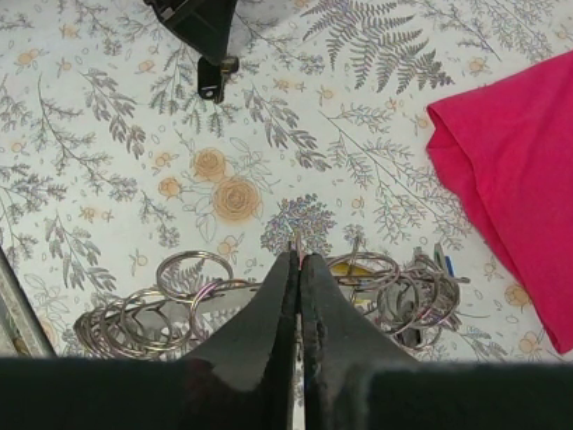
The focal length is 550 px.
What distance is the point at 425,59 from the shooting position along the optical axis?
499mm

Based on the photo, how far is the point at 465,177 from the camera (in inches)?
17.48

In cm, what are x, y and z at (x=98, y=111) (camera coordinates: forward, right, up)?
(49.5, -16.9, 9.4)

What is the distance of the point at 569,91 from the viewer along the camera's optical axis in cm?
46.4

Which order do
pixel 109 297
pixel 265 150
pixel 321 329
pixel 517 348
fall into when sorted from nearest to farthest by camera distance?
1. pixel 321 329
2. pixel 517 348
3. pixel 109 297
4. pixel 265 150

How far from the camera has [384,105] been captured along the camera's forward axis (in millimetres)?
484

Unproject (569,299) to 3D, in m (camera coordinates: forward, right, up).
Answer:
(0.409, 0.214, -0.064)

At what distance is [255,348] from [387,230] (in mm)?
374

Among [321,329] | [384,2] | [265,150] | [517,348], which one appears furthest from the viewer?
[384,2]

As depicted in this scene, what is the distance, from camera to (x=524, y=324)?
0.418 m

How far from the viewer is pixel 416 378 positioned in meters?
0.034

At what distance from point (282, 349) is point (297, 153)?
397 mm

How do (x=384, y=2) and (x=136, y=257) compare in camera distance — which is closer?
(x=136, y=257)

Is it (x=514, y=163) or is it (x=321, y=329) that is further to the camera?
(x=514, y=163)

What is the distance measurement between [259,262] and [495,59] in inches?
11.27

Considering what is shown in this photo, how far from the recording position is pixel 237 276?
441 millimetres

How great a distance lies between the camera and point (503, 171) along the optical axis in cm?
43.9

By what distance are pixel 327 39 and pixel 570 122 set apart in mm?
228

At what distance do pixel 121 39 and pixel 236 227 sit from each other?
0.729 ft

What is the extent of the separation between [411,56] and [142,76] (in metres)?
0.250

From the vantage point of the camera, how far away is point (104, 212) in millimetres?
463

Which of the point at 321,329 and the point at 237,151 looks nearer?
the point at 321,329

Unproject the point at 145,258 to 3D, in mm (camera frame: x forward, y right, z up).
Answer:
(448, -114, -35)
